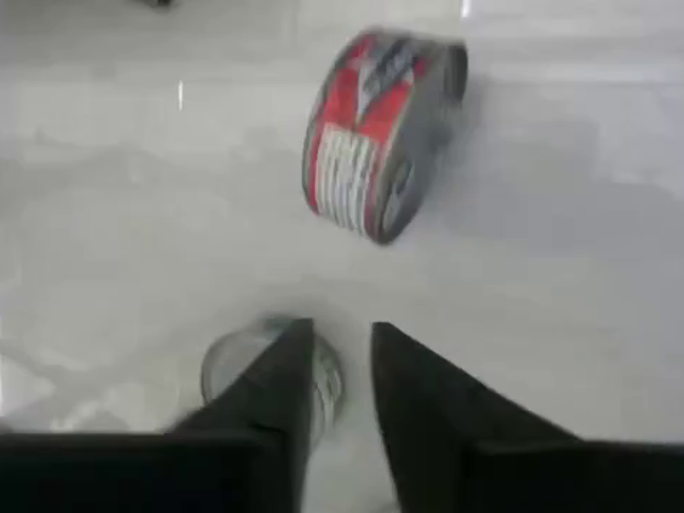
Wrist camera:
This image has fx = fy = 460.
Depth of the surface at x=679, y=237 from the viewer in centimeters? Use a full sentence. The camera sees the surface at x=679, y=237 at a depth of 20.8 cm.
Depth reading at the surface at x=520, y=327 in centimeters? Use a full sentence. The camera sees the surface at x=520, y=327 at a depth of 23.9 cm.
Which is farther out, the surface at x=555, y=359 or the surface at x=174, y=328? Use a full sentence. From the camera's viewpoint, the farther of the surface at x=555, y=359 and the surface at x=174, y=328 is the surface at x=174, y=328.
Depth of the surface at x=339, y=392 from the viewer in centimeters? Use a full sentence. The camera sees the surface at x=339, y=392 at a depth of 28.2 cm.
Let me know the depth of the surface at x=208, y=304. Report lengths in centimeters. Use a full sentence. The surface at x=208, y=304 sits 31.4 cm from the camera.
How far from the surface at x=555, y=359 is the surface at x=339, y=392 in centimeters? Use a full sentence. Measured point to point, the surface at x=339, y=392 and the surface at x=555, y=359 are 12.0 cm apart.
Can you estimate how far the surface at x=174, y=328 is from the surface at x=208, y=304 in centimeters? Use a full sentence. The distance of the surface at x=208, y=304 from the surface at x=174, y=328 is about 4.1 cm.
How much distance separates the camera from the surface at x=671, y=163 in centimeters? Use a full sentence. The camera's distance to the surface at x=671, y=163 comes out to 20.3 cm.
